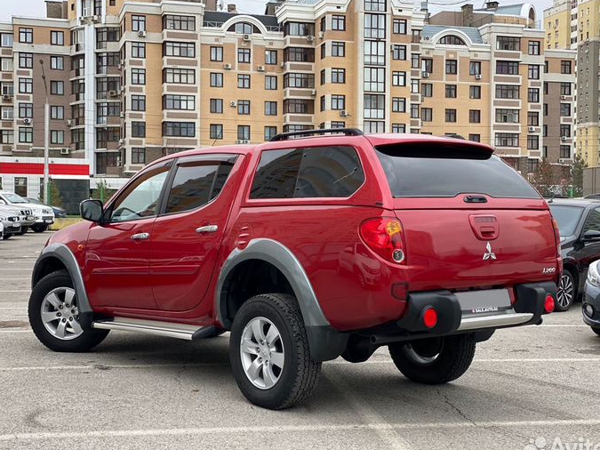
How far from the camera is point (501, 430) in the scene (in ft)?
16.9

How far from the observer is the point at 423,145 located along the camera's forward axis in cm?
557

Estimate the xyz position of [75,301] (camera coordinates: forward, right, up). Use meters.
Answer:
(7.63, -2.13, -0.73)

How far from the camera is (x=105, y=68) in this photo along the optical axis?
76425mm

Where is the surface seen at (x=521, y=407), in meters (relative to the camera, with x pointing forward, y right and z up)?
(5.79, 1.59, -1.31)

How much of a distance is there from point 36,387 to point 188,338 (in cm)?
123

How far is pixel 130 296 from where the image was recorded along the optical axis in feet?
22.7

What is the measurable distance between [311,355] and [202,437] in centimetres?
89

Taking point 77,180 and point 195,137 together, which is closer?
point 77,180

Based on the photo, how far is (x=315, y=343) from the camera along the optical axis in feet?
17.2

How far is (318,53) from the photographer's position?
73235mm

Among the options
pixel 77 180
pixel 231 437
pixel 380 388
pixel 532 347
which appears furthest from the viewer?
pixel 77 180

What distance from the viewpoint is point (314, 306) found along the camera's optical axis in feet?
17.3

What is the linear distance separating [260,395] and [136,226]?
2091 millimetres

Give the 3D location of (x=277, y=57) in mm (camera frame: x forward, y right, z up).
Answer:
(74537, -2055, 15498)

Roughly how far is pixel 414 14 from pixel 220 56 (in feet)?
61.9

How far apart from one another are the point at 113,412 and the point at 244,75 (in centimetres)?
6996

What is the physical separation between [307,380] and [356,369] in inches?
72.2

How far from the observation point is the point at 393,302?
4.95 meters

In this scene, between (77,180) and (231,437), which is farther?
(77,180)

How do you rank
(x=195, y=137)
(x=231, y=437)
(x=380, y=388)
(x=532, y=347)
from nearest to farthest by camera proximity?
1. (x=231, y=437)
2. (x=380, y=388)
3. (x=532, y=347)
4. (x=195, y=137)

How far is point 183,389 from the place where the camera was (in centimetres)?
620

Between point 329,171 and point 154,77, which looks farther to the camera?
point 154,77
